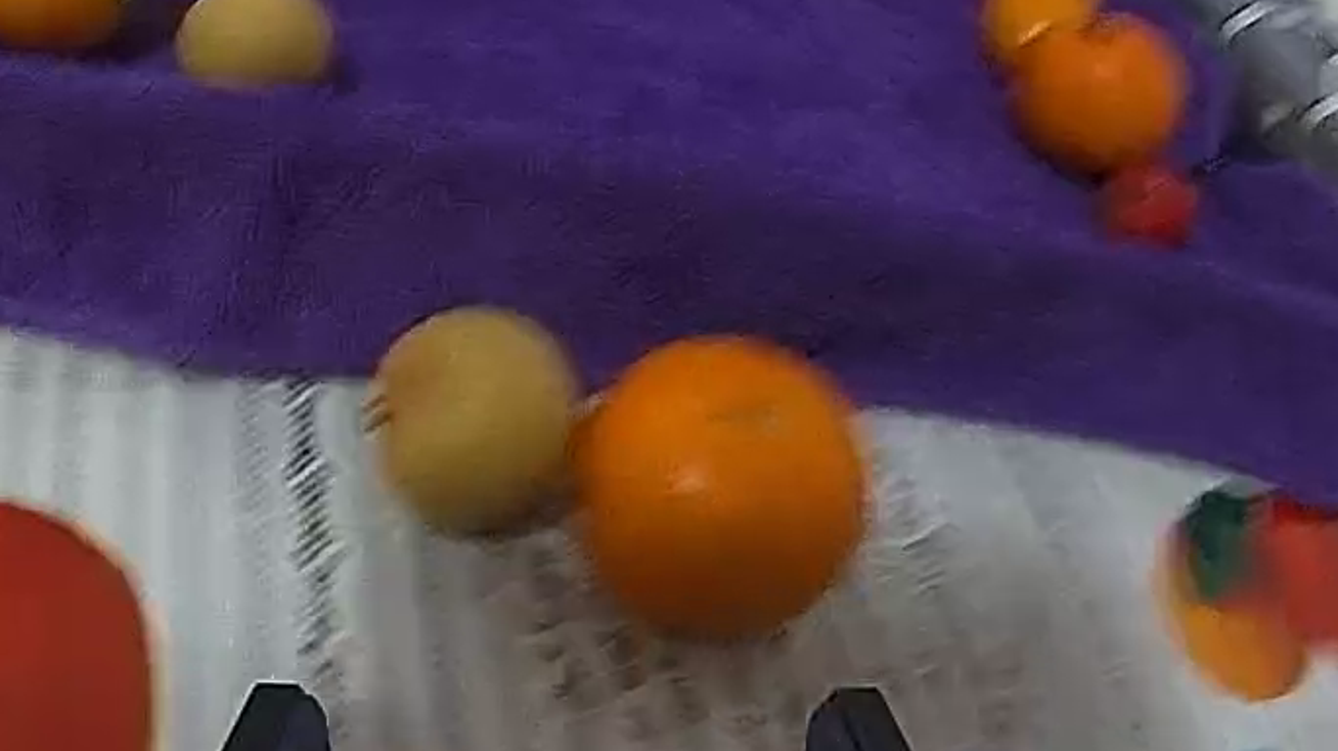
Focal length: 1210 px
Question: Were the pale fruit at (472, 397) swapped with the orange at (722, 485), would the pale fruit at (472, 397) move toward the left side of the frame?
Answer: No

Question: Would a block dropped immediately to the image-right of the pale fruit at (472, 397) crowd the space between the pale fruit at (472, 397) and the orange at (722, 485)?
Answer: Yes

